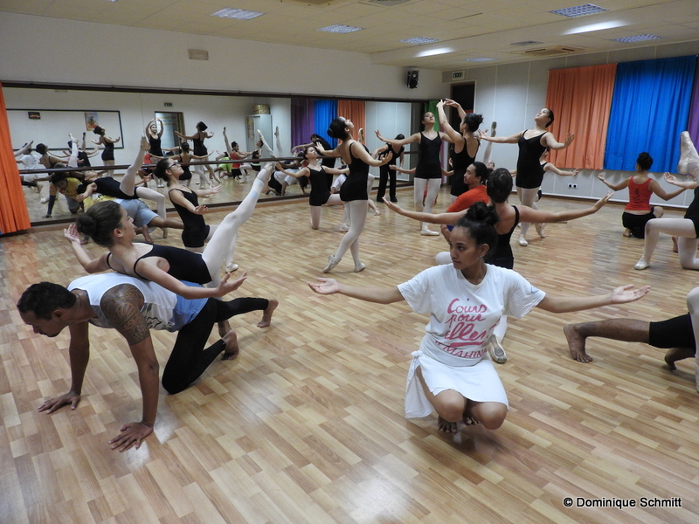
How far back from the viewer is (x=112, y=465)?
198 cm

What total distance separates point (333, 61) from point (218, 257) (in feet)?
26.0

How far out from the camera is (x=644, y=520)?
1644 mm

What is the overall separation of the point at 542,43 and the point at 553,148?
13.6 feet

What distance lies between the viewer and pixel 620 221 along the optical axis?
24.2ft

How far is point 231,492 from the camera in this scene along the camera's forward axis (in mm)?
1810

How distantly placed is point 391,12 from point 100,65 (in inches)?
173

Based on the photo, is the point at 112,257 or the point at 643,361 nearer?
the point at 112,257

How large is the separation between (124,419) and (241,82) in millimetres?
7332

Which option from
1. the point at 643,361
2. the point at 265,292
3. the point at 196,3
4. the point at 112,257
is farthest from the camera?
the point at 196,3

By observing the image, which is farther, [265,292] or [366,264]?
[366,264]

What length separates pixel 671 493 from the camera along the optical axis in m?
1.76

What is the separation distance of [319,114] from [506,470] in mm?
9125

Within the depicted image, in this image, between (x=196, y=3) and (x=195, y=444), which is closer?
(x=195, y=444)

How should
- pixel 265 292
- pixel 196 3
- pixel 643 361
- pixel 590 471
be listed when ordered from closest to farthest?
pixel 590 471, pixel 643 361, pixel 265 292, pixel 196 3

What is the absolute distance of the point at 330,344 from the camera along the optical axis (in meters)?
3.11

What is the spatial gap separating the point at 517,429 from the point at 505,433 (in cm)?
8

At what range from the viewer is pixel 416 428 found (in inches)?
86.4

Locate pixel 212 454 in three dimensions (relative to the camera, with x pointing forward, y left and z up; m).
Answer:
(2.04, 0.60, -0.84)

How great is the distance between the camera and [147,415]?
2164 mm

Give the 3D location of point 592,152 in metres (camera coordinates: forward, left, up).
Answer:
(9.24, -4.84, 2.18)

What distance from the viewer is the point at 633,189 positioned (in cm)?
566

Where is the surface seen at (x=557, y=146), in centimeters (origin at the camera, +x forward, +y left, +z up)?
(488, -219, 122)
